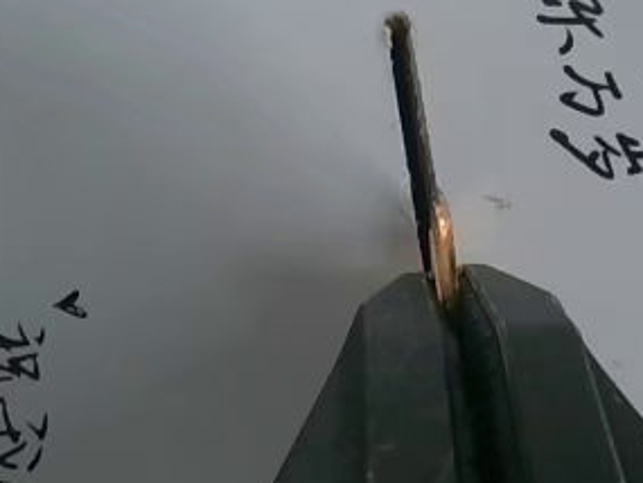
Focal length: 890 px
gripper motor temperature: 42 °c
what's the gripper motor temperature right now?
42 °c

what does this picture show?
a dark gripper is over a pale surface with black handwriting on it, with a thin, shiny coppery thing at its tips and a dark strip beyond it.

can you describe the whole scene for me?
the view looks down on a plain whitish-grey surface with black handwriting near the left and right edges. dark gripper jaws come in from the bottom, with a narrow coppery piece at their tips and a thin dark strip reaching up from there. a soft shadow falls on the surface to the left.

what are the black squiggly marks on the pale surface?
handwritten characters

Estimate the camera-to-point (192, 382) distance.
about 10.3 cm

